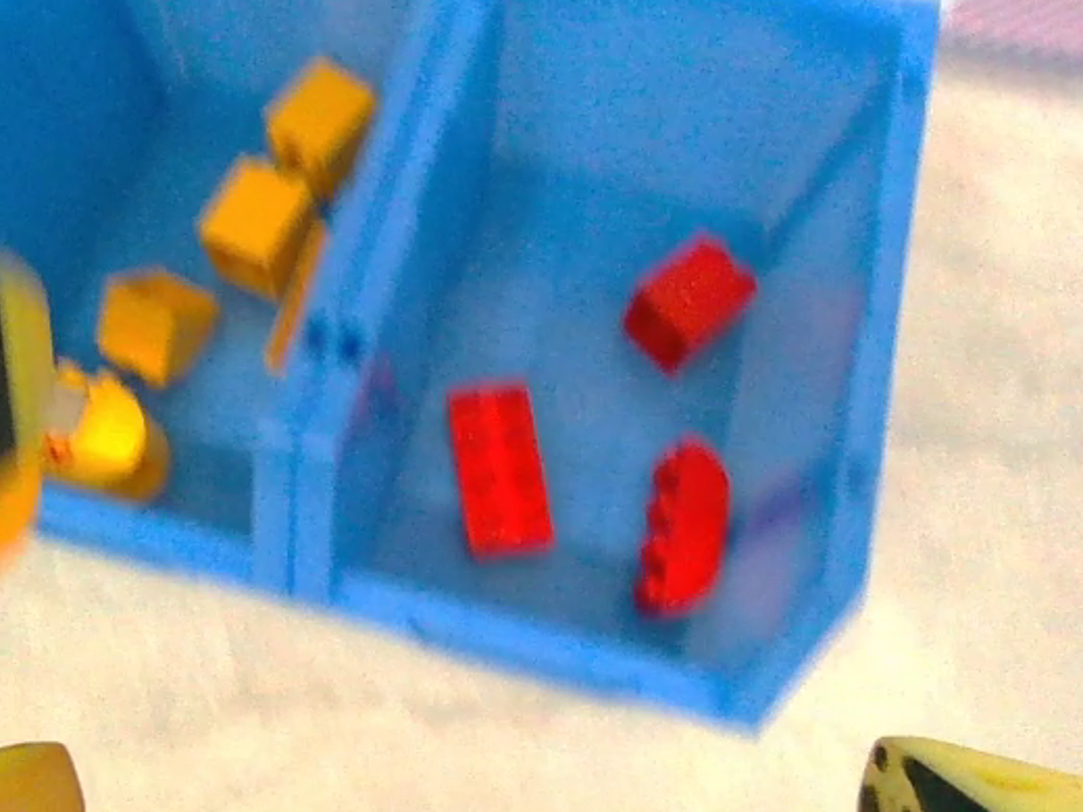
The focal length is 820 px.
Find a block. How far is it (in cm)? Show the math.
Position in the image: (321, 117)
Opposite edges: (287, 168), (359, 82)
Apparent size = sqrt((359 - 287)^2 + (168 - 82)^2) = 112 px
Actual size ≈ 4.7 cm
Depth = focal length * actual size / apparent size = 820 * 4.7 / 112 = 34.4 cm
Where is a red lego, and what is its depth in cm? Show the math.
Position in the image: (492, 429)
Opposite edges: (485, 386), (512, 552)
Apparent size = sqrt((512 - 485)^2 + (552 - 386)^2) = 168 px
Actual size ≈ 6.5 cm
Depth = focal length * actual size / apparent size = 820 * 6.5 / 168 = 31.7 cm
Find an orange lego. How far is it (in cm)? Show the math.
Position in the image: (159, 321)
Opposite edges: (126, 369), (176, 277)
Apparent size = sqrt((176 - 126)^2 + (369 - 277)^2) = 105 px
Actual size ≈ 4.4 cm
Depth = focal length * actual size / apparent size = 820 * 4.4 / 105 = 34.4 cm
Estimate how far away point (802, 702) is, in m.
0.31
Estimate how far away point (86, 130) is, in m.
0.32
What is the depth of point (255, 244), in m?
0.32
